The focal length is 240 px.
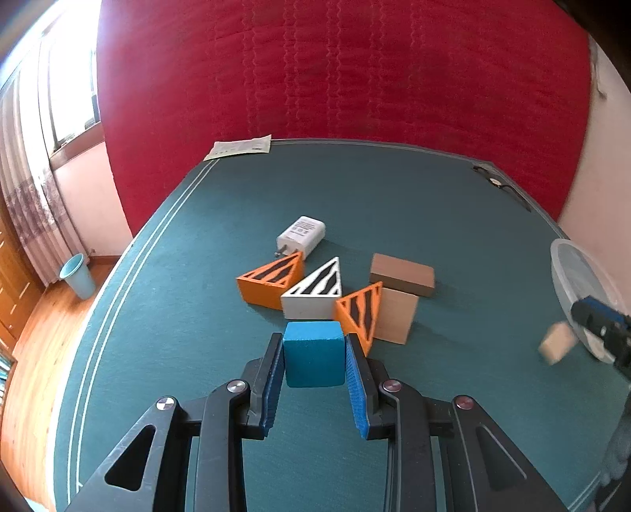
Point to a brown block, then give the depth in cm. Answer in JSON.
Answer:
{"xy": [402, 278], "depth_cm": 20.0}

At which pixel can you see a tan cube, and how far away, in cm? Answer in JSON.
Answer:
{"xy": [396, 317], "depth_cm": 17.1}

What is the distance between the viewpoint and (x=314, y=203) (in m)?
0.31

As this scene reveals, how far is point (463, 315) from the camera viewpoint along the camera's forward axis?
18.7 centimetres

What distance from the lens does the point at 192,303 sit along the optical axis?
0.640ft

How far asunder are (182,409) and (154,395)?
10.7 cm

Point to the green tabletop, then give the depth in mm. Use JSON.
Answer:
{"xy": [196, 315], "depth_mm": 186}

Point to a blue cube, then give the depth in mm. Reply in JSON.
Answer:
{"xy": [313, 357], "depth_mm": 116}

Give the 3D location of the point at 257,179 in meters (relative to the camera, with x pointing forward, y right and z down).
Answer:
(0.360, -0.097, -0.159)

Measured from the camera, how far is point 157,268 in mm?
225

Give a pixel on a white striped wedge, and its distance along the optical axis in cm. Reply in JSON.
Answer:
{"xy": [313, 294], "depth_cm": 16.7}

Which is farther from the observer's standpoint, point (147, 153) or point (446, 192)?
point (147, 153)

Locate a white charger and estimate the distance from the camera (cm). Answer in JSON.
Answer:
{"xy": [301, 236], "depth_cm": 22.1}

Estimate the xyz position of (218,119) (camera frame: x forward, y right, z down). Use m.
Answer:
(0.484, -0.250, -0.402)

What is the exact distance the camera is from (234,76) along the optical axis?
41.1cm

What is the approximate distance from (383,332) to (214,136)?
619 millimetres

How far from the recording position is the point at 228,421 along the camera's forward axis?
0.196ft

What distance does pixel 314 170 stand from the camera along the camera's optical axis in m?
0.38

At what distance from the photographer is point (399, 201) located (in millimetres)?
316

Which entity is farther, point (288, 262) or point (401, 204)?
point (401, 204)

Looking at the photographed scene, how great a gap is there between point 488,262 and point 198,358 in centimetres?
31.0

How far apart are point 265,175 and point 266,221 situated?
0.14 m

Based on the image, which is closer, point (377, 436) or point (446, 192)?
point (377, 436)
